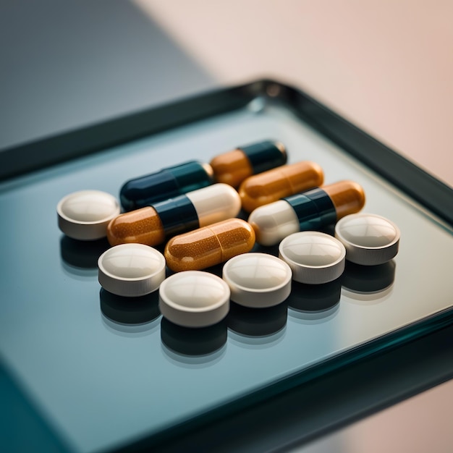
In terms of distance to the camera, which is greater: point 202,121 or the round white tablet at pixel 194,299? Reply in plain English.
Point 202,121.
How far would I have to move to get from the dark teal capsule at pixel 165,184 to the round white tablet at pixel 194,299 in a straight line? I need it in meters. Reply in plain English.
About 0.030 m apart.
The teal and white capsule at pixel 306,211 from the capsule at pixel 175,216, distance? I need it in meters. Reply in plain English.
Somewhere around 0.020 m.
If I'm looking through this camera, how far away is the dark teal capsule at pixel 165,184? I need it in meters. Reply in plain English.
0.206 m or so.
quick q: the teal and white capsule at pixel 306,211 under 0.1 m from the cam?
No.
the depth at point 79,184? I need it in meters. Reply in plain English.
0.218 m, roughly.
